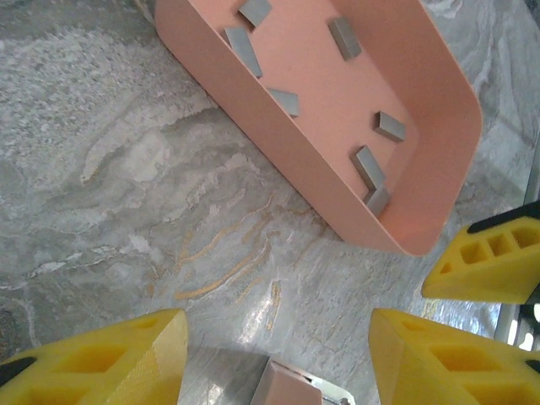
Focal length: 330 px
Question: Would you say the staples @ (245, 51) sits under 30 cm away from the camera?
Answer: Yes

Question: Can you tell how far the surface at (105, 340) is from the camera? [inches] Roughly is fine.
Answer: 3 in

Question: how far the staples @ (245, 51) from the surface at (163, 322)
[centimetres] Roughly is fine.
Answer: 14 cm

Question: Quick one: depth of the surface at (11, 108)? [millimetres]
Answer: 121 mm

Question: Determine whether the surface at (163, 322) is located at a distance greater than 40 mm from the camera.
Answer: Yes

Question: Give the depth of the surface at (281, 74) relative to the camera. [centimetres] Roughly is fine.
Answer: 19 cm

